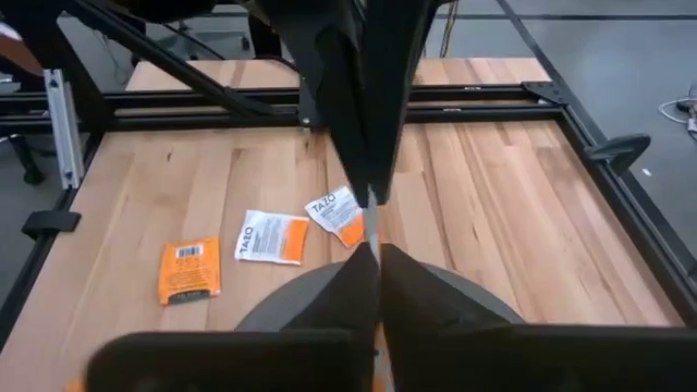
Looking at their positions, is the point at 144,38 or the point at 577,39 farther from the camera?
the point at 577,39

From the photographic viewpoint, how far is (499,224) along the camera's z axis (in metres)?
0.460

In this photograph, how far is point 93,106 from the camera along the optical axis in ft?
1.639

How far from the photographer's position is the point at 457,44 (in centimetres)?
234.2

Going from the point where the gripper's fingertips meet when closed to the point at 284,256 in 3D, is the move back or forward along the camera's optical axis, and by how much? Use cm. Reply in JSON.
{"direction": "forward", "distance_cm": 30.8}

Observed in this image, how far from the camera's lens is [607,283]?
41.5 centimetres

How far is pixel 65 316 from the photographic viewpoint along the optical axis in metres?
0.370

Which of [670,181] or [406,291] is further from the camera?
[670,181]

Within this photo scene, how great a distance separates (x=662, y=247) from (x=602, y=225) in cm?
6.4

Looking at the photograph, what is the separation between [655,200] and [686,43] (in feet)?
5.513

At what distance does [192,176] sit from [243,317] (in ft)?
0.720

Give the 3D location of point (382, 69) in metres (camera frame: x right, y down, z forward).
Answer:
(0.010, -0.035, 0.096)

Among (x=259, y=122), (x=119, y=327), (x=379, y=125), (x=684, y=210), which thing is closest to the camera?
(x=379, y=125)

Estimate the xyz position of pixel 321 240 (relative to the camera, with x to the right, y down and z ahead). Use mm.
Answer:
(-30, 51, 436)

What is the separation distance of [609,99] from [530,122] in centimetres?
195.4

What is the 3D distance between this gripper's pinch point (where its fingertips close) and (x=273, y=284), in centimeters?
31.5

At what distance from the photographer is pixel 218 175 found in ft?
1.614

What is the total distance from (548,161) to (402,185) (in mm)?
234

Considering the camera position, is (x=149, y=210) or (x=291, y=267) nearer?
(x=291, y=267)

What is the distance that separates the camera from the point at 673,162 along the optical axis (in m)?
1.738

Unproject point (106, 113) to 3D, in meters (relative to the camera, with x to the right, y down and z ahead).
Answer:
(-0.354, -0.125, 0.517)

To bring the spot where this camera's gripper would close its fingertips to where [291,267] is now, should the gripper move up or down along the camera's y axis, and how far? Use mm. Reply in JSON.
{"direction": "down", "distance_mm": 62}

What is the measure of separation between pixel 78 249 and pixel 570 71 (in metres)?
2.627

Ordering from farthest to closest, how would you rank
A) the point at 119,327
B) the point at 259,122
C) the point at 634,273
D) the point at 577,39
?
the point at 577,39 > the point at 259,122 > the point at 634,273 > the point at 119,327

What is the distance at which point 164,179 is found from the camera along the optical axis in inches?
19.10

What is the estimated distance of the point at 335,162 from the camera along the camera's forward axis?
51.4 cm

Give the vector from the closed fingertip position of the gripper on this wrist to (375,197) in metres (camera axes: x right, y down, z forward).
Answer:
(-0.001, -0.019, 0.001)
